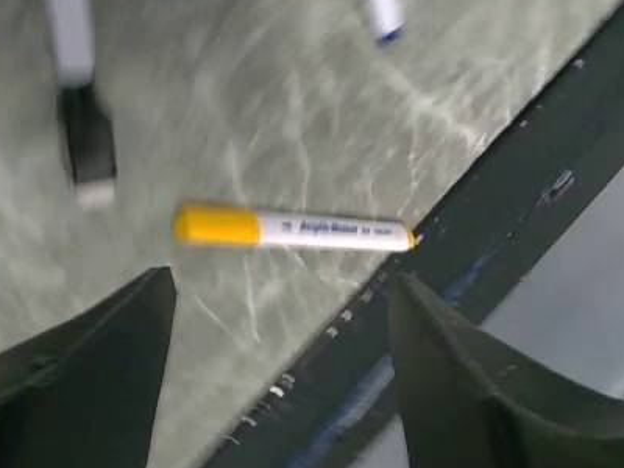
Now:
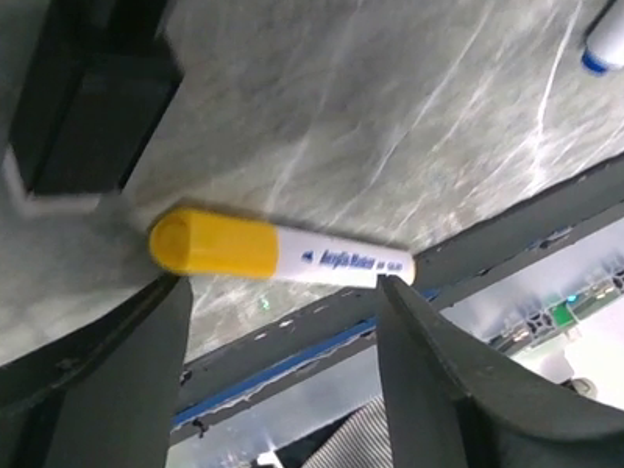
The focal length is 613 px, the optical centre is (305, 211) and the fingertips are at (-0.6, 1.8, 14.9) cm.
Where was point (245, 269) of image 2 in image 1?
[237, 239]
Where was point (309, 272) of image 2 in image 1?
[295, 236]
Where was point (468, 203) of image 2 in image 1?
[420, 169]
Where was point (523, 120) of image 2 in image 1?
[392, 91]
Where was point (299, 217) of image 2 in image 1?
[274, 203]
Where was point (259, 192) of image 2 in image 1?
[228, 188]
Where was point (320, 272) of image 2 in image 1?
[306, 236]
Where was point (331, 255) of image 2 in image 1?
[309, 224]
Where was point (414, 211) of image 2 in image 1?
[371, 185]
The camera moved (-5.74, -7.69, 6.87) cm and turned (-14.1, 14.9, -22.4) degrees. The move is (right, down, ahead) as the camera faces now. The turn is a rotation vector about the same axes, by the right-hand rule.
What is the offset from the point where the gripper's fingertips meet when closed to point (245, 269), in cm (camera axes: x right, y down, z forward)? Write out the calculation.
Same point in image 1: (237, 239)
Lens distortion: small
With the camera's turn undone = (237, 239) rotated by (14.1, -14.9, 22.4) degrees = (91, 22)
Parallax in y = 22 - 269 = -247 px
Pixels from centre = 22 - 211 = -189 px
Depth = (focal length · move down - pixels from centre · move ahead) / parallax = (613 · (-7.69) - (-189) · 6.87) / (-247) = (-4713.97 - (-1298.43)) / (-247) = -3415.54 / (-247) = 13.8 cm
Right of the camera = (x - centre x) · depth / focal length = (245 - 305) · 13.8 / 613 = -1.4 cm
Down from the camera = (y - centre y) · depth / focal length = (269 - 211) · 13.8 / 613 = 1.3 cm
From the fingertips = (right, down, depth) - fingertips = (-1.4, 1.3, 13.8) - (-0.6, 1.8, 14.9) = (-0.8, -0.5, -1.1) cm
Between the fingers? maybe
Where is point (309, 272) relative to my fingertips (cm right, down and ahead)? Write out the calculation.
Same point in image 1: (295, 236)
Lens distortion: small
With the camera's turn undone = (295, 236) rotated by (14.1, -14.9, 22.4) degrees = (154, 46)
Parallax in y = 46 - 272 = -226 px
Pixels from centre = 46 - 211 = -165 px
Depth = (focal length · move down - pixels from centre · move ahead) / parallax = (613 · (-7.69) - (-165) · 6.87) / (-226) = (-4713.97 - (-1133.55)) / (-226) = -3580.42 / (-226) = 15.8 cm
Right of the camera = (x - centre x) · depth / focal length = (309 - 305) · 15.8 / 613 = 0.1 cm
Down from the camera = (y - centre y) · depth / focal length = (272 - 211) · 15.8 / 613 = 1.6 cm
From the fingertips = (right, down, depth) - fingertips = (0.1, 1.6, 15.8) - (-0.6, 1.8, 14.9) = (0.7, -0.2, 0.9) cm
Between the fingers? maybe
